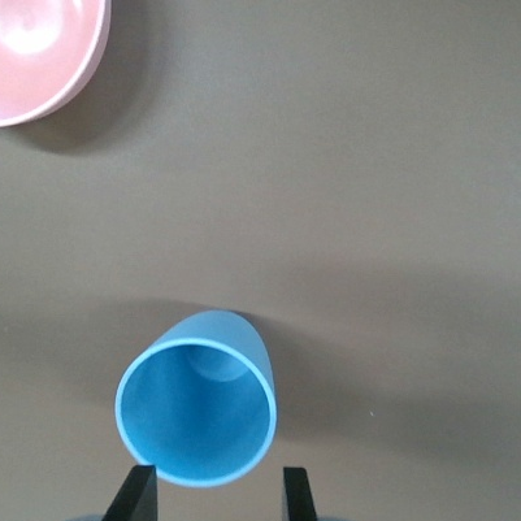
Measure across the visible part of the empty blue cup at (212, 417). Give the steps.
True size ~ 8.0 cm
Endpoints: (156, 342), (251, 469)
Size in pixels = sqrt((251 - 156)**2 + (469 - 342)**2) = 159 px
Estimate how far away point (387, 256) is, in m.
0.324
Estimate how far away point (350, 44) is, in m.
0.293
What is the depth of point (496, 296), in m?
0.326
